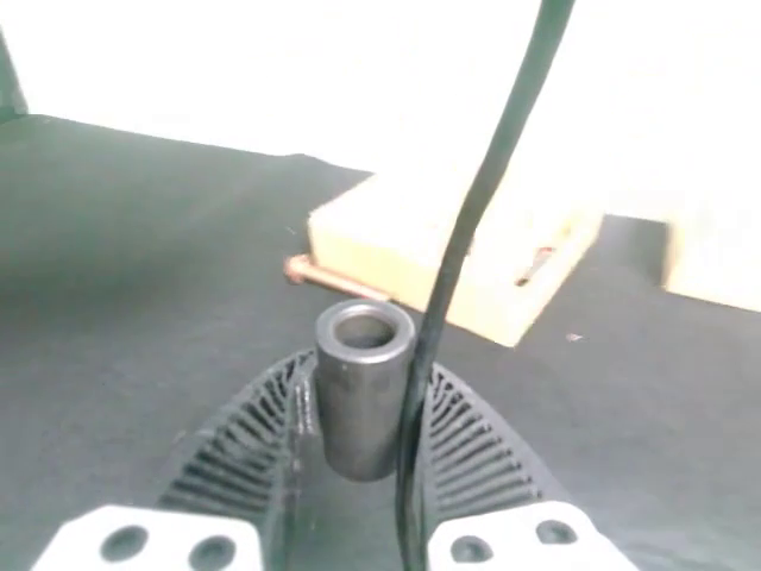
[INFO] the dark grey sleeve @ [357, 422] grip opening (mm): 19
[INFO] the loose bolt @ [338, 281] camera depth (mm): 358
[INFO] the dark grey sleeve @ [357, 422] long side (mm): 41
[INFO] the dark grey sleeve @ [357, 422] distance from the loose bolt @ [338, 281] (mm): 249
